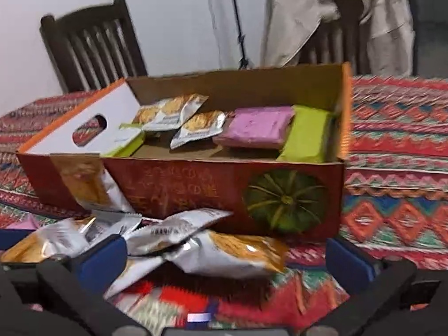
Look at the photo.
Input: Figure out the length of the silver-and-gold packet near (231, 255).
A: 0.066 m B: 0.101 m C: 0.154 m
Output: A
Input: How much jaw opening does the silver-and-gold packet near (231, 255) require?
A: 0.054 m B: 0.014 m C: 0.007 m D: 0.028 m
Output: D
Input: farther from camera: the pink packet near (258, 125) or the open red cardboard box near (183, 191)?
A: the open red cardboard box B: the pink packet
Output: B
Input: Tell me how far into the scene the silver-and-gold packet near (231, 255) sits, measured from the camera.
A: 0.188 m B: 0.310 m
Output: A
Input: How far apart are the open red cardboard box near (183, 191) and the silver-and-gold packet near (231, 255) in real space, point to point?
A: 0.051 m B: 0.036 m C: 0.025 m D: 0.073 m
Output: D
